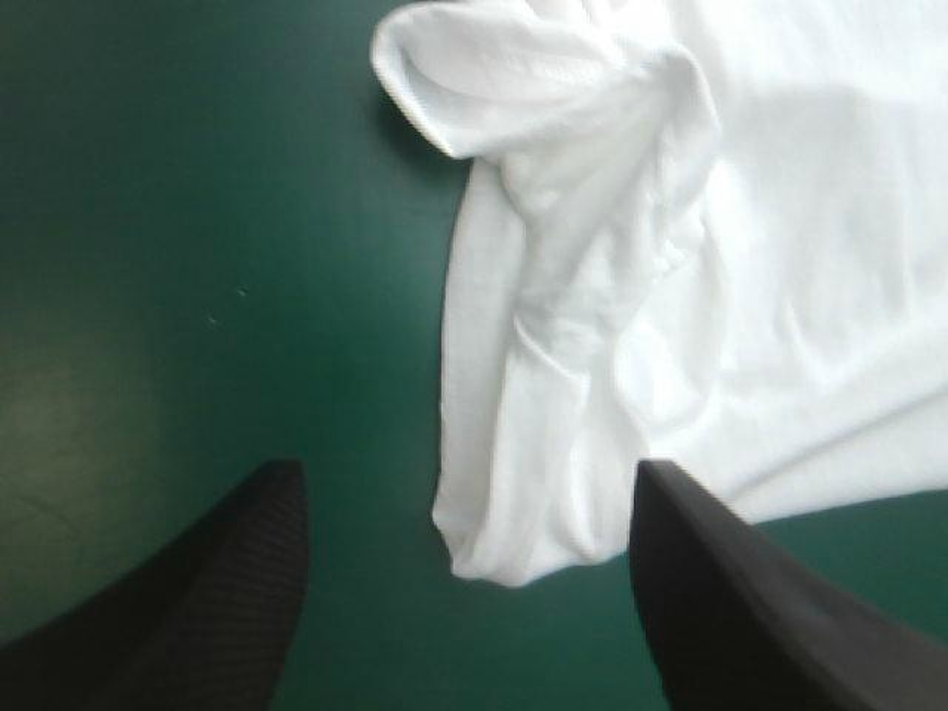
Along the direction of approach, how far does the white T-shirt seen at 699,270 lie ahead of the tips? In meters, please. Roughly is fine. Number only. 0.16
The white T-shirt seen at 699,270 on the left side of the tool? No.
